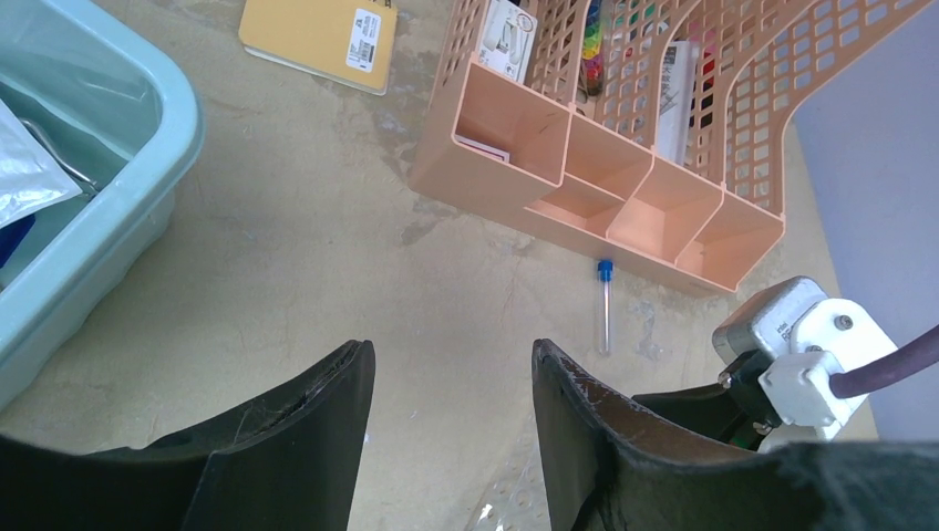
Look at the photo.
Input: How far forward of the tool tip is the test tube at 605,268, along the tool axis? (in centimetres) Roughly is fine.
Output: 21
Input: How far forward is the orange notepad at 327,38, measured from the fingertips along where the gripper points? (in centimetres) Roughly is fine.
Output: 29
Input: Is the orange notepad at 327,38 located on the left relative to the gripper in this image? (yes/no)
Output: Yes
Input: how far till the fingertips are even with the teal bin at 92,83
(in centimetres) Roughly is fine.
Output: 12
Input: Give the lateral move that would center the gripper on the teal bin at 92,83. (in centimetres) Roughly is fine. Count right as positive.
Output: -16
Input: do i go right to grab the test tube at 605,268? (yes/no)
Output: Yes
